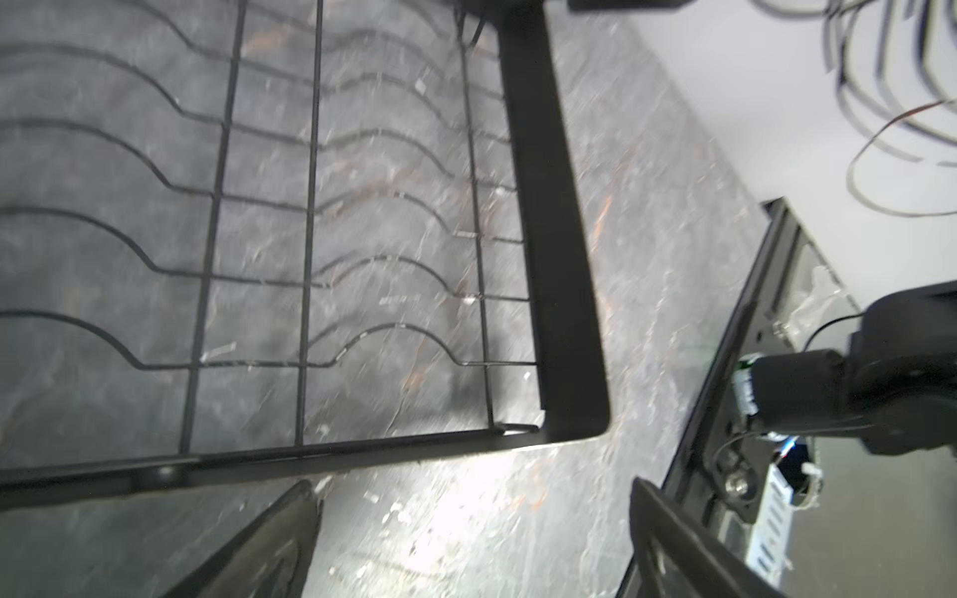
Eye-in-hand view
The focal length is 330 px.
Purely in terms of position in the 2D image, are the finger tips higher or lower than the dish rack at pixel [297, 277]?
lower
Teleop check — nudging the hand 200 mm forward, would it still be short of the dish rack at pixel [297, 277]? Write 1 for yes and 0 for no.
0
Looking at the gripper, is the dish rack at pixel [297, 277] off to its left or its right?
left
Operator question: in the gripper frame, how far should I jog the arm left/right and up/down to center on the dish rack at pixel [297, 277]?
left by 91 mm; up by 22 mm
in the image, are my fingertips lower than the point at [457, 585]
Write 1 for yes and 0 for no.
0
